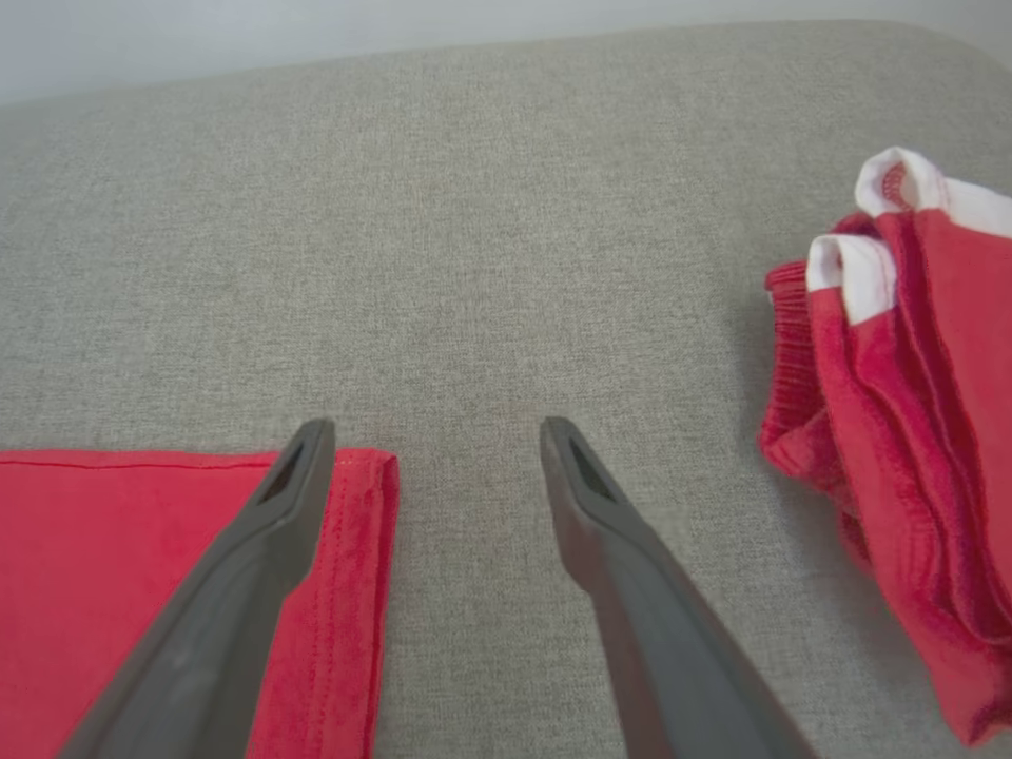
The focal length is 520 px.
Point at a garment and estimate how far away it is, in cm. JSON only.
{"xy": [948, 417], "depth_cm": 11.8}
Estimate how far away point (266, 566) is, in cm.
7.3
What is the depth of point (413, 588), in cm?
15.2
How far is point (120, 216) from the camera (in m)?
0.224
